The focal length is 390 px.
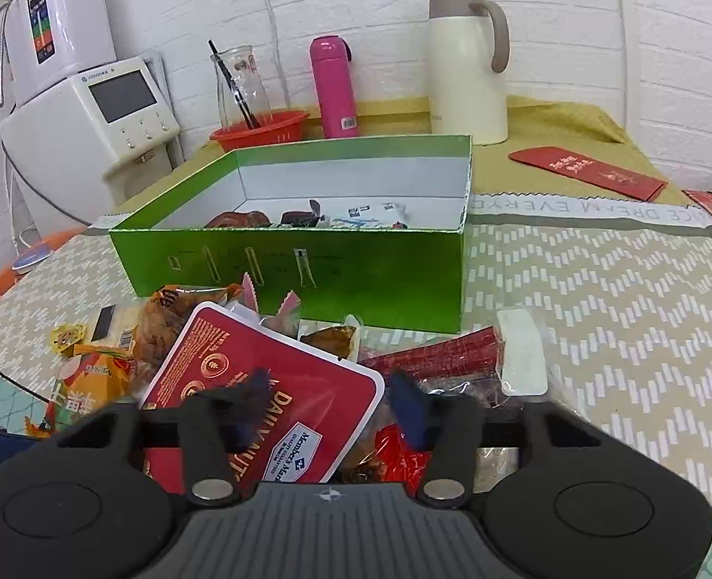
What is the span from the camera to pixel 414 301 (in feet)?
0.751

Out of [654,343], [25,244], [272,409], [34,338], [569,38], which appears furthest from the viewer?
[25,244]

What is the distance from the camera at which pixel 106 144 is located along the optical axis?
609 mm

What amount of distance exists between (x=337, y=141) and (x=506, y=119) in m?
0.346

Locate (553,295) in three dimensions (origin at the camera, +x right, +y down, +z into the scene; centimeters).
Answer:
(13.8, 0.5, 25.0)

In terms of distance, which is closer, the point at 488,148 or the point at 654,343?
the point at 654,343

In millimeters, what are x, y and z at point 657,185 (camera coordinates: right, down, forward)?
(382, -125, 374)

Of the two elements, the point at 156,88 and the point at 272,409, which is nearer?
the point at 272,409

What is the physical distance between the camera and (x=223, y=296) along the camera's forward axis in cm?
22.2

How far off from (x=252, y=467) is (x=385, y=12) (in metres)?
0.727

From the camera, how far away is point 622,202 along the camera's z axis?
350mm

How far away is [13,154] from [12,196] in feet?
0.515

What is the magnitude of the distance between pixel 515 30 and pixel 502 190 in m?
0.389

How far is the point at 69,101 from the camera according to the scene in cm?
55.8

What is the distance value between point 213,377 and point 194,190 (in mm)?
274

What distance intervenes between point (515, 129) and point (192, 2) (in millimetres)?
712

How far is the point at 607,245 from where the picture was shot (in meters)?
0.288

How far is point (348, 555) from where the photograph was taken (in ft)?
0.135

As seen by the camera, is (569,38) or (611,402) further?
(569,38)

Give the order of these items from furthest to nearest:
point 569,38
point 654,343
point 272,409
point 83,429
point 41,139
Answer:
point 41,139
point 569,38
point 654,343
point 272,409
point 83,429

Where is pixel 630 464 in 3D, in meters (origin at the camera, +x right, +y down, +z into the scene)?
(0.051, 0.032, 0.054)

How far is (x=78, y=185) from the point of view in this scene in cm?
67.9

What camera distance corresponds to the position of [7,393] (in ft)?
0.740
